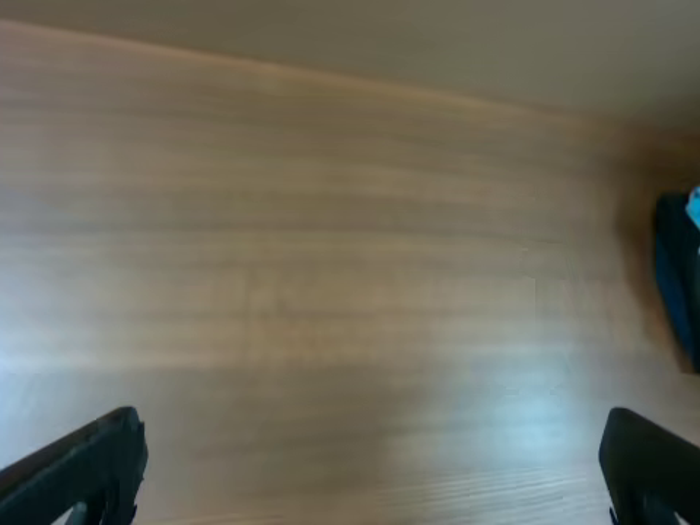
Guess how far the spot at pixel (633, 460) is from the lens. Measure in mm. About 81 millimeters.
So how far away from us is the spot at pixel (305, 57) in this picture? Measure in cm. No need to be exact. 61 centimeters.
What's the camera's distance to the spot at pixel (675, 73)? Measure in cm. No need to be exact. 66 centimeters, roughly.
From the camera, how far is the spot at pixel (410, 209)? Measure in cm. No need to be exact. Somewhere near 59 centimeters.
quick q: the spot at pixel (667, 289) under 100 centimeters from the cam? yes
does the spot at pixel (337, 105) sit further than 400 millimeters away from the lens yes
